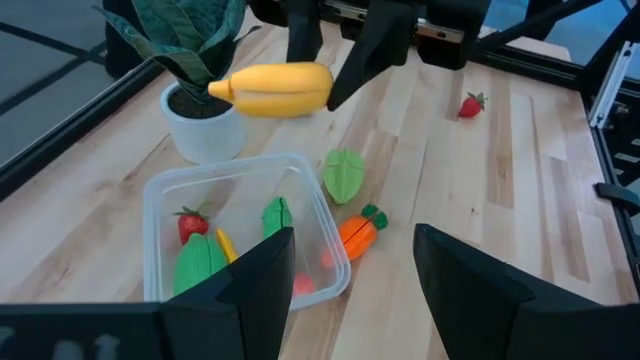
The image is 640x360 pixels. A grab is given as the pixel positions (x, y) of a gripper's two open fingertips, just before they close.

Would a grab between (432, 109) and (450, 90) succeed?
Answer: No

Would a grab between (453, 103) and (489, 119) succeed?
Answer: Yes

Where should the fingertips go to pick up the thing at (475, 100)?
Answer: [[456, 103], [487, 116]]

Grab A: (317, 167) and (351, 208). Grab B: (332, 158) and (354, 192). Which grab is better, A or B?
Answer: A

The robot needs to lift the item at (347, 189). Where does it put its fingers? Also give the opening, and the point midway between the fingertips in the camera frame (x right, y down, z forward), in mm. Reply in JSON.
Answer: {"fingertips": [[315, 177], [367, 185]], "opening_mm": 68, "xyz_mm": [24, -3, 424]}

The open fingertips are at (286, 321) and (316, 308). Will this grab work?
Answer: No

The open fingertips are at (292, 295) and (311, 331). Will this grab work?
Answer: Yes

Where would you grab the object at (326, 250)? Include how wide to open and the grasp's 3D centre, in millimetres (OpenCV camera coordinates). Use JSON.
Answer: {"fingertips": [[292, 210], [331, 198]], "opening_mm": 46, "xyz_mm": [-12, 23, 357]}

